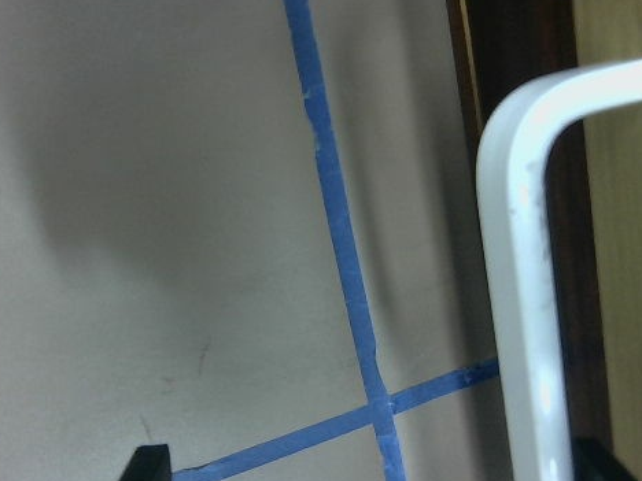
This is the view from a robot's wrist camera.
* **Up or down in image to aim the fingers at the metal handle at pixel <528, 309>:** up
* **the metal handle at pixel <528, 309> lateral offset from jaws (cm; positive means right):** +4
